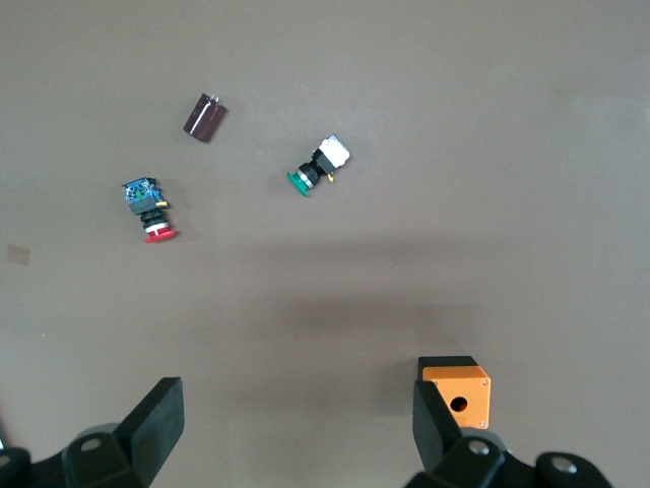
Check whether the dark purple block measures more than 2 inches from side to side. True or false?
false

Measure the dark purple block at (x=203, y=117) to the green-capped button at (x=316, y=167), straight line. Round it.
6 inches

How long is the dark purple block, measured along its longest visible side? Round it.
2 inches

What's the distance from my viewpoint to the orange box? Round it.
19 inches

i need the depth for the dark purple block
Round it.
18 inches

